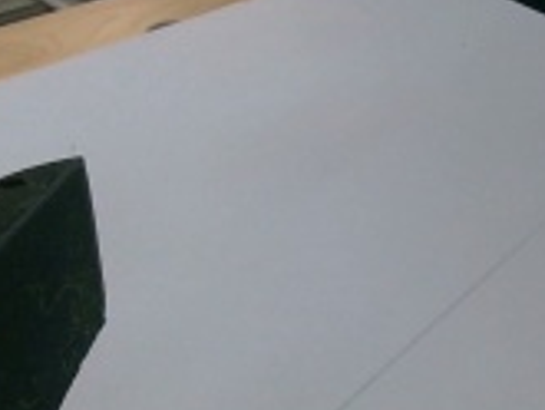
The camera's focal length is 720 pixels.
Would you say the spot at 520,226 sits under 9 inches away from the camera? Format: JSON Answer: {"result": false}
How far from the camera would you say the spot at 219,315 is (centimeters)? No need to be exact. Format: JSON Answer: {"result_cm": 31}
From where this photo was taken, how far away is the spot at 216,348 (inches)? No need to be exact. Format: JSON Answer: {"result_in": 12}
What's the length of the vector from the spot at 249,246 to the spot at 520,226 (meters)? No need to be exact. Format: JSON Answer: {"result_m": 0.15}
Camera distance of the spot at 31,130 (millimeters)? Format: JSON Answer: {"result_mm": 412}
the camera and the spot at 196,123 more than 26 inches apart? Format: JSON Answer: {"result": false}
